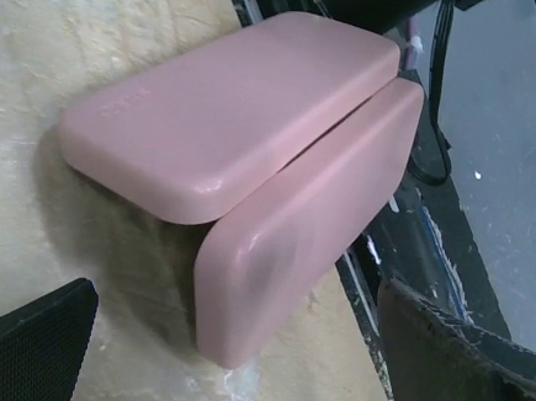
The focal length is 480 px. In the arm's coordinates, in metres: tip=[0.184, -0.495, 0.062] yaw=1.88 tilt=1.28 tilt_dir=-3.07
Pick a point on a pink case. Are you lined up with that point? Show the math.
Pink case: pixel (265, 254)
Going straight down, the gripper lands at: (235, 292)
Gap right in the picture: about 0.007 m
Gap up in the picture: about 0.012 m
Picture right, in the arm's axes = (cos(yaw), sin(yaw)) = (cos(1.88), sin(1.88)) = (-0.304, 0.953)
Picture up, in the arm's axes = (-sin(yaw), cos(yaw)) = (-0.953, -0.304)
Move = gap right * picture right + gap up * picture up = 0.007 * (-0.304, 0.953) + 0.012 * (-0.953, -0.304) = (-0.014, 0.003) m
New position = tip + move = (0.184, -0.495) + (-0.014, 0.003) = (0.170, -0.492) m
Length of the move = sqrt((-0.014)^2 + 0.003^2) = 0.014 m
Lined up (within 0.02 m)? 0.014 < 0.02, so yes
